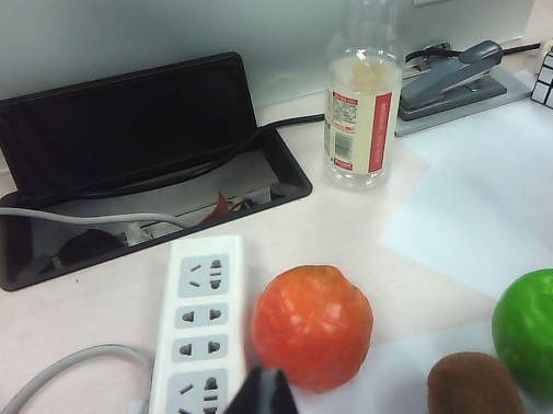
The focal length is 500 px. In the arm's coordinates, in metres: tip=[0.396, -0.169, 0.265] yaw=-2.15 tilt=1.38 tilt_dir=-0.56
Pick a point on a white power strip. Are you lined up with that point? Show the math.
White power strip: at (198, 333)
Where the gripper would land if it went straight down: below the picture
Gap right in the picture ≈ -0.078 m
Gap up in the picture ≈ 0.132 m
Picture right, in the arm's axes = (cos(yaw), sin(yaw)) = (cos(-2.15), sin(-2.15)) = (-0.547, -0.837)
Picture up, in the arm's axes = (-sin(yaw), cos(yaw)) = (0.837, -0.547)
Move = gap right × picture right + gap up × picture up = -0.078 × (-0.547, -0.837) + 0.132 × (0.837, -0.547) = (0.153, -0.007) m
Goal = tip + move = (0.396, -0.169) + (0.153, -0.007) = (0.549, -0.176) m
Length of the move = √(0.153² + (-0.007)²) = 0.153 m
Lined up (within 0.02 m)? 0.153 ≥ 0.02, so no
